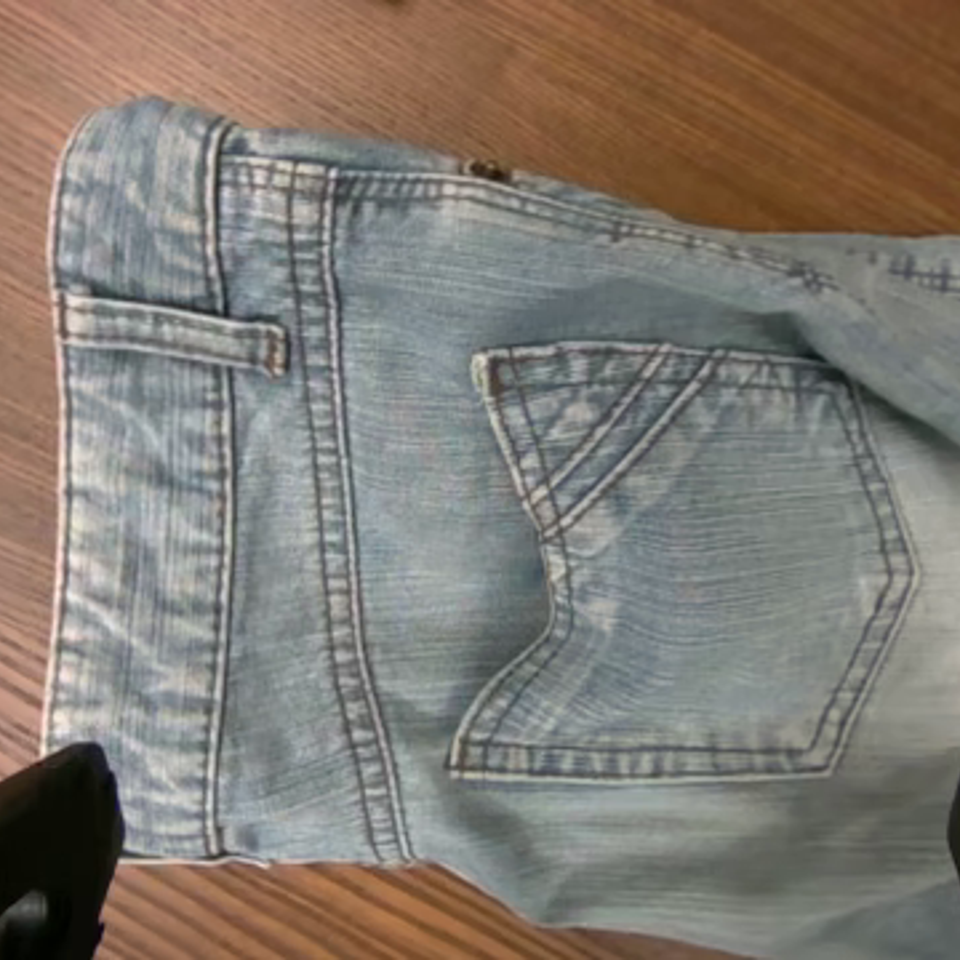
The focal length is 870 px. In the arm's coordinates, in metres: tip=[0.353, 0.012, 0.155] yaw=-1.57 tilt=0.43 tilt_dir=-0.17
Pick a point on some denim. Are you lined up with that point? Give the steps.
Denim: at (614, 518)
Spot straight below the gripper: (493, 576)
Error right in the picture ~ 0.035 m
Error up in the picture ~ 0.018 m
Picture right, in the arm's axes = (cos(yaw), sin(yaw)) = (cos(-1.57), sin(-1.57)) = (0.001, -1.000)
Picture up, in the arm's axes = (-sin(yaw), cos(yaw)) = (1.000, 0.001)
Move = error right * picture right + error up * picture up = 0.035 * (0.001, -1.000) + 0.018 * (1.000, 0.001) = (0.018, -0.035) m
New position = tip + move = (0.353, 0.012) + (0.018, -0.035) = (0.371, -0.023) m
Length of the move = sqrt(0.018**2 + (-0.035)**2) = 0.039 m
Lined up (within 0.02 m)? 0.039 >= 0.02, so no
